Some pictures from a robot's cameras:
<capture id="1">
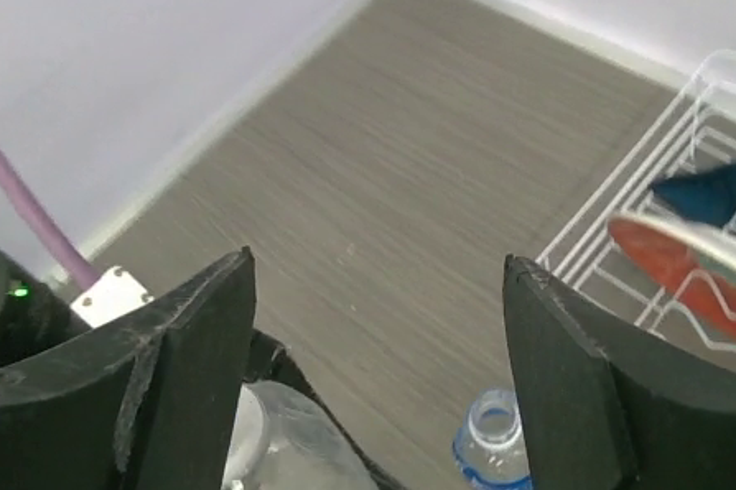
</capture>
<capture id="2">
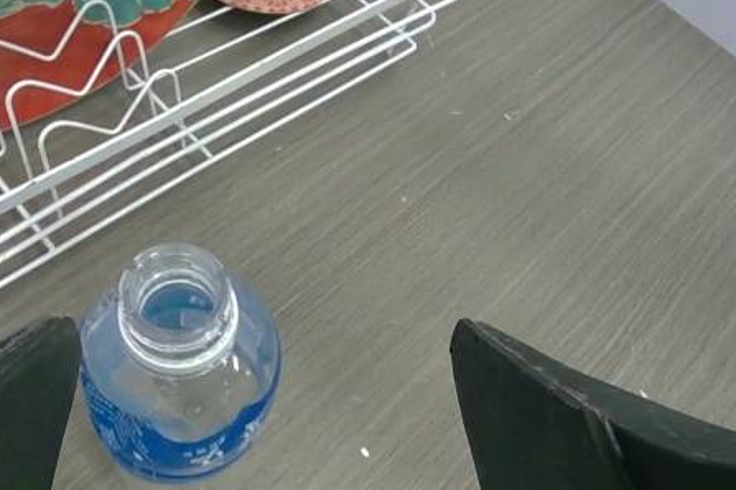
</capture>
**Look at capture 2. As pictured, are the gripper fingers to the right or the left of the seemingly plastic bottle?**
right

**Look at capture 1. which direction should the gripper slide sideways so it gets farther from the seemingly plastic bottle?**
left

